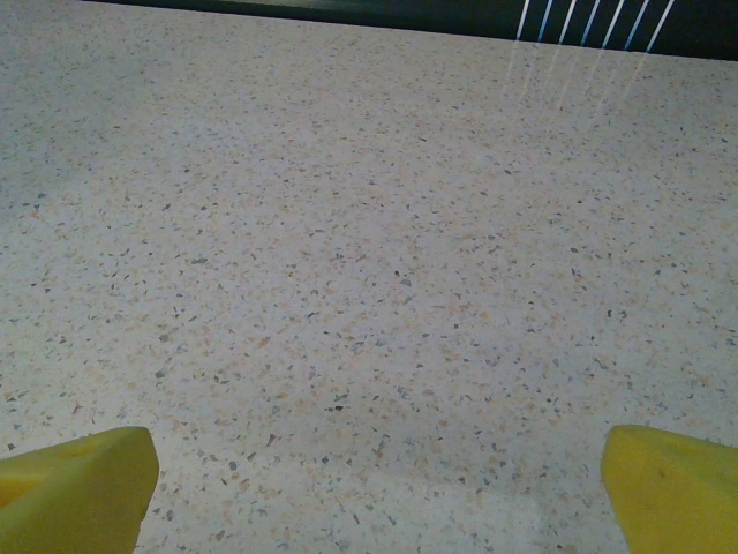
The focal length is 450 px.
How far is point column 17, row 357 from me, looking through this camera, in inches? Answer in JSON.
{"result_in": 7.3}

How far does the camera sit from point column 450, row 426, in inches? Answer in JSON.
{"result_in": 6.8}

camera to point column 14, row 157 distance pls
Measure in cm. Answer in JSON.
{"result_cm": 26.9}

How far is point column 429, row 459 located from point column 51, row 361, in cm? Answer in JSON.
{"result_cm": 15.9}

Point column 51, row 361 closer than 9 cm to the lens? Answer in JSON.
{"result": false}

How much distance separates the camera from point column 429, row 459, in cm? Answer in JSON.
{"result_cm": 16.5}

